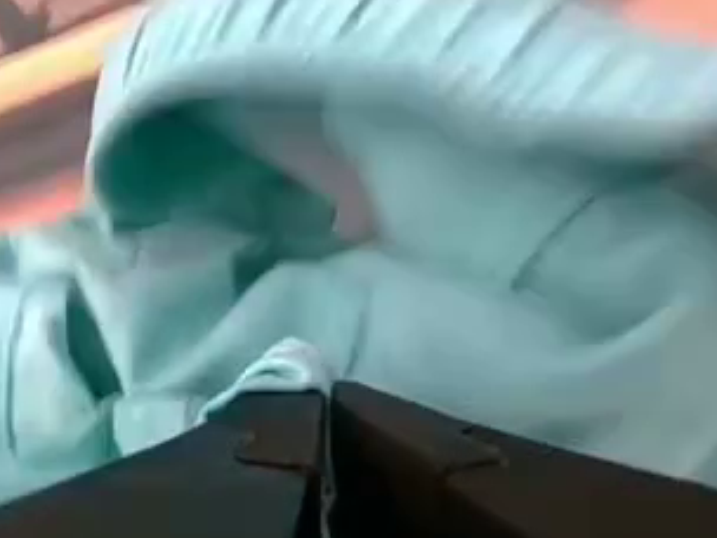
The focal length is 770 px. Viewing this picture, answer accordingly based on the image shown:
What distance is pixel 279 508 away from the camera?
53 mm

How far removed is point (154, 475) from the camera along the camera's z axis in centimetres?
6.0

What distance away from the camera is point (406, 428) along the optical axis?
3.18 inches

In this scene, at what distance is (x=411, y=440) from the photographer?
0.08 m

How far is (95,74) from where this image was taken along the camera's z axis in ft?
0.79

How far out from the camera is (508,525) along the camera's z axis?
5.6 cm

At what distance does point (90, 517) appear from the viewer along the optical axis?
0.155ft
